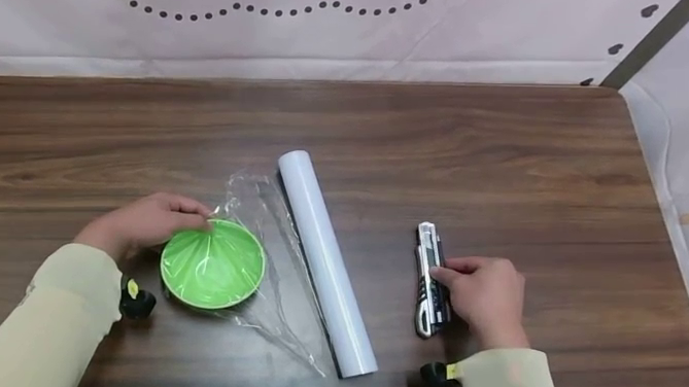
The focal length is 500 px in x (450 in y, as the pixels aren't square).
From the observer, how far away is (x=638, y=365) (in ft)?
2.033

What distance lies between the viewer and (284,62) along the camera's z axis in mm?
696

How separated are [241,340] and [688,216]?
0.561 meters

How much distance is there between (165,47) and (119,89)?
9.4 centimetres

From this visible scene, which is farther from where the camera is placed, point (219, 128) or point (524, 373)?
point (219, 128)

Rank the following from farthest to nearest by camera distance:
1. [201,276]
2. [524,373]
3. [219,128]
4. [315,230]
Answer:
[219,128]
[315,230]
[201,276]
[524,373]

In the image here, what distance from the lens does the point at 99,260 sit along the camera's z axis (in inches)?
16.52

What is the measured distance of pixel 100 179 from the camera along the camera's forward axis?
1.948 ft

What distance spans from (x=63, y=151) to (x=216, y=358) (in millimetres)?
352

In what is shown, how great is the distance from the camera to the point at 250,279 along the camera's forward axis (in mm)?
519

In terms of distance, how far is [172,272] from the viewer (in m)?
0.508

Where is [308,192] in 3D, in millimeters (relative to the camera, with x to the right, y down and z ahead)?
(-45, -1, 608)

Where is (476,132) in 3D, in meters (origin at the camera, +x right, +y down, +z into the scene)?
(0.173, -0.089, 0.732)

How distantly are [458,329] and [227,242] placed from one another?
289mm

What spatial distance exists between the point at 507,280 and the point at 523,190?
8.01 inches

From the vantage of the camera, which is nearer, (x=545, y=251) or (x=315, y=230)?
(x=315, y=230)

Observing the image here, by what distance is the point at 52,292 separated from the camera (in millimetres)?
387

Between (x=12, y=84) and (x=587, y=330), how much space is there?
81.2 cm

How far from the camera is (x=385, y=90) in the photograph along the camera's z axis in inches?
29.09

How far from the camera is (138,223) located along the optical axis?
0.467 metres

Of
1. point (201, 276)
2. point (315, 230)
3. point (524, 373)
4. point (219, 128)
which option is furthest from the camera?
point (219, 128)

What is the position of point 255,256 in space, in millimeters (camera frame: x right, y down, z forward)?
(-96, 76, 534)

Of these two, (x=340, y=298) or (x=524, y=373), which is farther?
(x=340, y=298)
